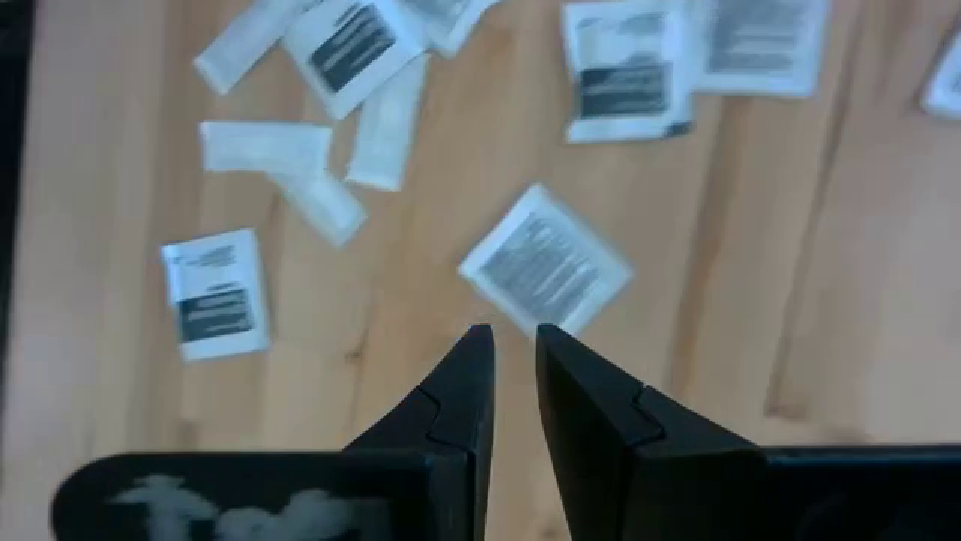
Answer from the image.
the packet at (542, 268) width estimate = 6 cm
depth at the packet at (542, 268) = 21 cm
